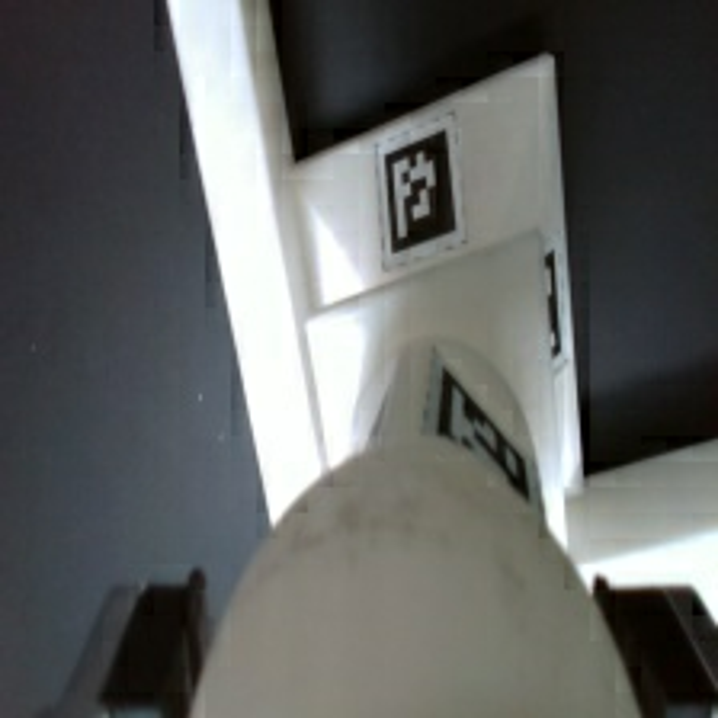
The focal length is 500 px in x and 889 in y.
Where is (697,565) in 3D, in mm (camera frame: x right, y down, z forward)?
(103, 37, 157)

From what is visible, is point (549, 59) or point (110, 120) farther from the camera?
point (110, 120)

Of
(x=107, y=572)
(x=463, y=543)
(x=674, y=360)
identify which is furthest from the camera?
(x=107, y=572)

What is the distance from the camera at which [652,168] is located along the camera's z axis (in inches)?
6.51

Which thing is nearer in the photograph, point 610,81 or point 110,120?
point 610,81

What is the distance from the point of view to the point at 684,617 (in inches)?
3.05

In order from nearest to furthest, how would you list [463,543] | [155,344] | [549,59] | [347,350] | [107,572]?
[463,543] < [347,350] < [549,59] < [155,344] < [107,572]

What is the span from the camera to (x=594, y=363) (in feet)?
0.592

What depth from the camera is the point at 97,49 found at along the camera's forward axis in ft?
0.584

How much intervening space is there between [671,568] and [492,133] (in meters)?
0.095

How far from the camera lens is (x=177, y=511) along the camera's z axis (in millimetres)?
213

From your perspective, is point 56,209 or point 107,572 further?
point 107,572

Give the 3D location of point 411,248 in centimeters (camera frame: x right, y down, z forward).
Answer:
(1.5, -1.8, 15.7)

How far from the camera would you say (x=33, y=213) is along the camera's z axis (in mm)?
193

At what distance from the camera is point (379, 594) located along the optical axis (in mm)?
60

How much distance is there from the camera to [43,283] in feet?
0.650

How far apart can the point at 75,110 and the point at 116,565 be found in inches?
4.29

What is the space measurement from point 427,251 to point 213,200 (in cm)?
6.6

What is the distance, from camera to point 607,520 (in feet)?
0.560

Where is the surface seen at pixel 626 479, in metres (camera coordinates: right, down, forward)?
(0.093, 0.025, 0.181)

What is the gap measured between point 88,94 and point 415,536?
171mm

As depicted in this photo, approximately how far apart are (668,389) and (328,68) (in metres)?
0.134

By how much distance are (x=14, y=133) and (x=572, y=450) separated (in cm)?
21.2
